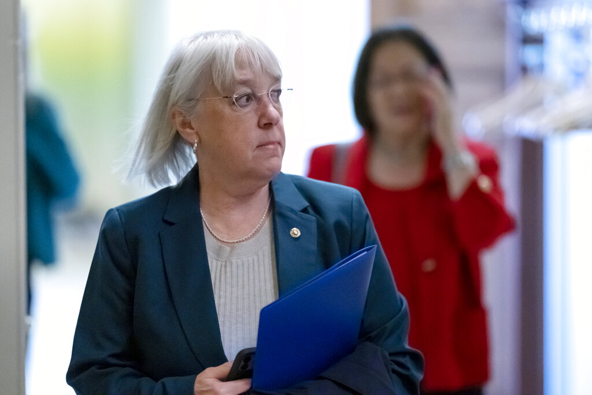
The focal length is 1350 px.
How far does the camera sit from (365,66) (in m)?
4.73

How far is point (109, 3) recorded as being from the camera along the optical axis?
762cm

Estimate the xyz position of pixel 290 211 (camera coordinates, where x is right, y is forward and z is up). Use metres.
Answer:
(-0.01, 2.69, -0.03)

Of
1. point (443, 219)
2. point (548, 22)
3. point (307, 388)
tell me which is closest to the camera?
point (307, 388)

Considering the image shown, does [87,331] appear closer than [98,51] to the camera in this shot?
Yes

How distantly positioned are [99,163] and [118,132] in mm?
215

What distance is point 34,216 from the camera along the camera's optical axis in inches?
207

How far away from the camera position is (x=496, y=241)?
4.97m

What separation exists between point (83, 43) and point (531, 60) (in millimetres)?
2600

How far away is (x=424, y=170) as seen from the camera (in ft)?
15.5

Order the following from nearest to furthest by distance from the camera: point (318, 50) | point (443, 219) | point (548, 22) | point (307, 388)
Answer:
point (307, 388) < point (443, 219) < point (548, 22) < point (318, 50)

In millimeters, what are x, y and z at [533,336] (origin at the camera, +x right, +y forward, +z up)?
(1240, 7023, -726)

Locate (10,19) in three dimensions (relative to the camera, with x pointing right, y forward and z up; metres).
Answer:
(-0.52, 2.47, 0.33)

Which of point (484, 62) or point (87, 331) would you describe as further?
point (484, 62)

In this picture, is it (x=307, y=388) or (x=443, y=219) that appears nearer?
(x=307, y=388)

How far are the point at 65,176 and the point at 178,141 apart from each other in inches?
99.1

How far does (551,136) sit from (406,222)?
82cm

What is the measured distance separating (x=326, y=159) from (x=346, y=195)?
2028 millimetres

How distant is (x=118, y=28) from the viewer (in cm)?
763

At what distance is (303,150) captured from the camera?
6.78 m

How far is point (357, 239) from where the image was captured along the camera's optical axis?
2.69 meters

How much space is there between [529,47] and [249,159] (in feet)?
14.3

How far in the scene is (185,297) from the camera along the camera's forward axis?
2.54 meters
